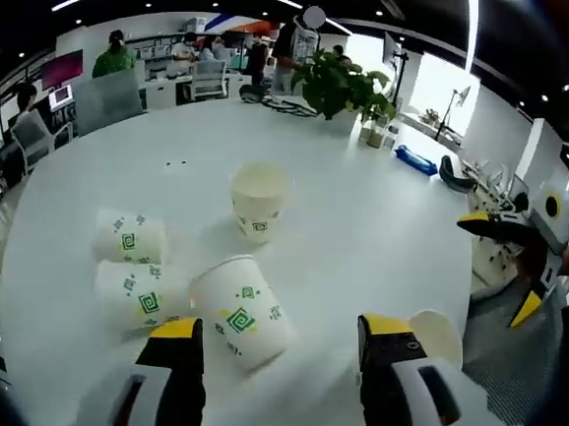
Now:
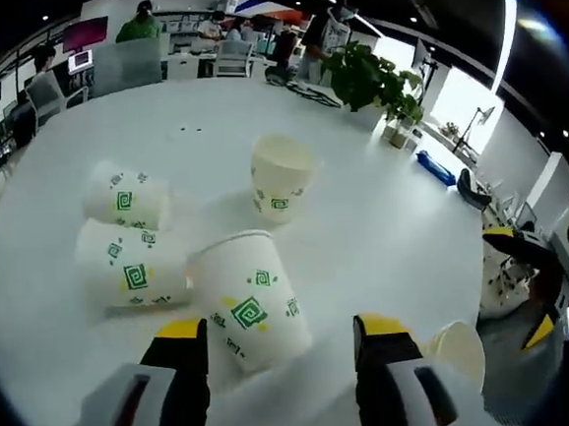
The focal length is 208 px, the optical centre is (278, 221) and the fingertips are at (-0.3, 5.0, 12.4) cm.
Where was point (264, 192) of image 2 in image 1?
[245, 218]
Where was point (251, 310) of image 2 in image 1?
[242, 318]
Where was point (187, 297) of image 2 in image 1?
[191, 314]
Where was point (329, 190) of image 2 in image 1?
[307, 204]
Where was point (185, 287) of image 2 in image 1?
[189, 307]
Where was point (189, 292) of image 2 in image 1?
[193, 311]
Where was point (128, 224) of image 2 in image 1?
[135, 261]
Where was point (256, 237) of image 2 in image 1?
[240, 261]
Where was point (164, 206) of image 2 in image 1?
[163, 242]
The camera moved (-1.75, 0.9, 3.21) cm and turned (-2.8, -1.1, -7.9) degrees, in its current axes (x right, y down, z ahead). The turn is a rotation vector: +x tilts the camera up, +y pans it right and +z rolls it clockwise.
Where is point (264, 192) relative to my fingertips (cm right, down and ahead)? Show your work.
Same point in image 1: (245, 218)
Lens distortion: small
Corrected for the turn = (245, 218) rotated by (2.8, 1.1, 7.9) degrees = (250, 204)
Parallax in x = 250 - 264 = -14 px
Pixels from centre = 250 - 278 = -28 px
Depth = (focal length × move right - pixels from centre × move ahead) / parallax = (208 × (-1.75) - (-28) × 3.21) / (-14) = (-364 - (-89.88)) / (-14) = -274.12 / (-14) = 19.6 cm
Right of the camera = (x - centre x) × depth / focal length = (264 - 278) × 19.6 / 208 = -1.3 cm
Down from the camera = (y - centre y) × depth / focal length = (192 - 221) × 19.6 / 208 = -2.7 cm
From the fingertips = (right, down, depth) - fingertips = (-1.3, -2.7, 19.6) - (-0.3, 5.0, 12.4) = (-1.0, -7.7, 7.2) cm
Would closing now pinch that exact spot? no
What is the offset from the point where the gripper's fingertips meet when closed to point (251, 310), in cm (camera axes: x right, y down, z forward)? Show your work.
Same point in image 1: (242, 318)
Lens distortion: too large to triangulate
Depth ≈ 11.2 cm
Right of the camera ≈ -1.6 cm
Down from the camera ≈ 5.2 cm
From the fingertips = (right, down, depth) - fingertips = (-1.6, 5.2, 11.2) - (-0.3, 5.0, 12.4) = (-1.3, 0.2, -1.2) cm
Would closing now pinch that exact spot? yes
